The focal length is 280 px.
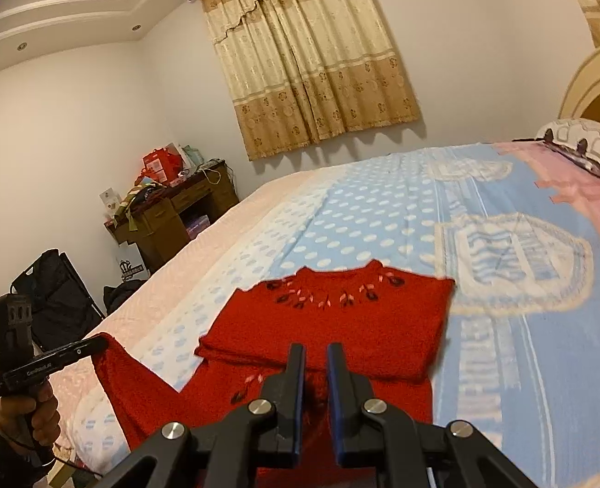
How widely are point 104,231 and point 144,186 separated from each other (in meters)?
0.591

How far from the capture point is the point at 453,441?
5.4cm

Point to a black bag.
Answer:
(57, 293)

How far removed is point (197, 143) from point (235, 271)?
2.495m

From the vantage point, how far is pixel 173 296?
71.7 cm

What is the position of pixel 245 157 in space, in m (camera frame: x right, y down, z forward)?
(-0.538, -0.850, 2.651)

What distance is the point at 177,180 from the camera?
2245mm

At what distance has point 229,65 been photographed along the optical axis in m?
2.155

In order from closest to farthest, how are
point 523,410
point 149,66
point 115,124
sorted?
point 523,410 < point 115,124 < point 149,66

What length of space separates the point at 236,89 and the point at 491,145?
210.6 centimetres

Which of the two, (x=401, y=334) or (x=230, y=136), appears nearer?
(x=401, y=334)

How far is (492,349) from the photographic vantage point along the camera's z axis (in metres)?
0.262

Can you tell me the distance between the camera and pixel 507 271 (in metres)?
0.372

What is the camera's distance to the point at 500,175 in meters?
0.709

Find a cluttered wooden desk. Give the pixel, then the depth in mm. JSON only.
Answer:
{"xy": [172, 219], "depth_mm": 2063}

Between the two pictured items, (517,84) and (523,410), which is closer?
(523,410)

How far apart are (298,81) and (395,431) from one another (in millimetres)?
2426

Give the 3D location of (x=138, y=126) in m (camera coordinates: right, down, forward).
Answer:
(-1.656, -1.257, 2.384)

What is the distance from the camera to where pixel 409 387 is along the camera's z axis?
0.829 feet
